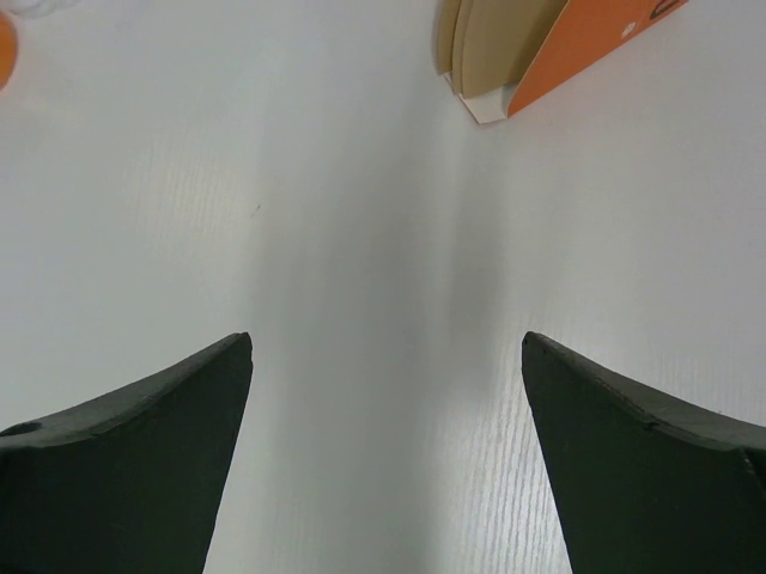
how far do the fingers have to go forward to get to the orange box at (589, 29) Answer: 0.173 meters
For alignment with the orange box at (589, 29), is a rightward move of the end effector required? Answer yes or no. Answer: yes
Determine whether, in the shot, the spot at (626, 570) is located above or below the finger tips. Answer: below
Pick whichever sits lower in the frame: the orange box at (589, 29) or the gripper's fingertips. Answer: the gripper's fingertips
